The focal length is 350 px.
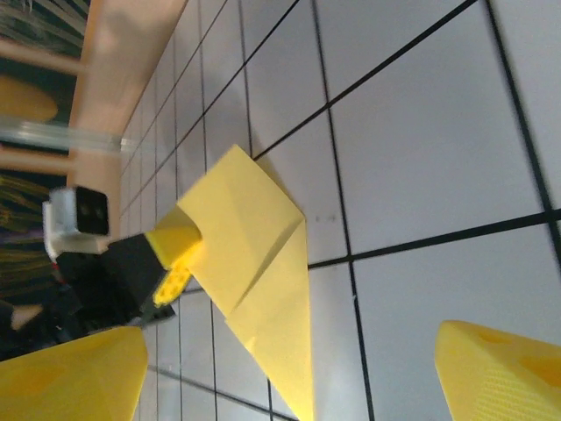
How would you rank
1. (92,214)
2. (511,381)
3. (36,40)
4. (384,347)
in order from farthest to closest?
(36,40) → (92,214) → (384,347) → (511,381)

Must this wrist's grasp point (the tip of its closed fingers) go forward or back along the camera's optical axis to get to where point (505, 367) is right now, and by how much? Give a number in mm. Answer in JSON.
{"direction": "back", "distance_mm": 28}

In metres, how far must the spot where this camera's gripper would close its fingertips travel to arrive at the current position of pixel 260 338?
0.17

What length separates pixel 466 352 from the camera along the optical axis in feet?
0.25

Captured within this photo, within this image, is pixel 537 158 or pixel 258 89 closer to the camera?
pixel 537 158

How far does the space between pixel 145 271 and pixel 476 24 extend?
0.25 meters

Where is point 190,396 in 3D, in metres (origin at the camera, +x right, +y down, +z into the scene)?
(-0.100, 0.204, 0.385)

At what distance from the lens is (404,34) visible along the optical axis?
7.09 inches

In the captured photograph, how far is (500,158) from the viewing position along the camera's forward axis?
0.451ft

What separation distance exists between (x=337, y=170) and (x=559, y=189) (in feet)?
0.38

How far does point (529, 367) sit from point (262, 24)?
1.035 ft

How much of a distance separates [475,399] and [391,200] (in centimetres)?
11.7

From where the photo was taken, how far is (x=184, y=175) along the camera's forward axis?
44.7cm

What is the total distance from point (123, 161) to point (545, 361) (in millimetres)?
861

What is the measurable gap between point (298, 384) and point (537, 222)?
0.558ft

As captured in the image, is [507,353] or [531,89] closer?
[507,353]

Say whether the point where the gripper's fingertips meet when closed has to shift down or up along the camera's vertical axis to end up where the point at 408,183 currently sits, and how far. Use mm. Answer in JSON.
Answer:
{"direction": "up", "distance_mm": 50}

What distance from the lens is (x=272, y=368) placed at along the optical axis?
9.48 inches

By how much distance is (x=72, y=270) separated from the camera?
0.24 metres

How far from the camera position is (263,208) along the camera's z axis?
0.27m

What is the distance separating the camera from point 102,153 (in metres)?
0.89

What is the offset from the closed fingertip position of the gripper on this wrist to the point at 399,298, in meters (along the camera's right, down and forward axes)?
(0.057, 0.008, 0.079)

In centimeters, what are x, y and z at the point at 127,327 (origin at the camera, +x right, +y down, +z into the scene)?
(-3.9, 2.9, 8.7)

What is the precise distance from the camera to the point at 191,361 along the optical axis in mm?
390

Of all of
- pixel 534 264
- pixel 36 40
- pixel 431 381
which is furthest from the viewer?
pixel 36 40

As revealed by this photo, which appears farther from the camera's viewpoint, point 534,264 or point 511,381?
point 534,264

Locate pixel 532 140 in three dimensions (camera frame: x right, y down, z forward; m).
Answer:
(0.095, -0.028, 0.129)
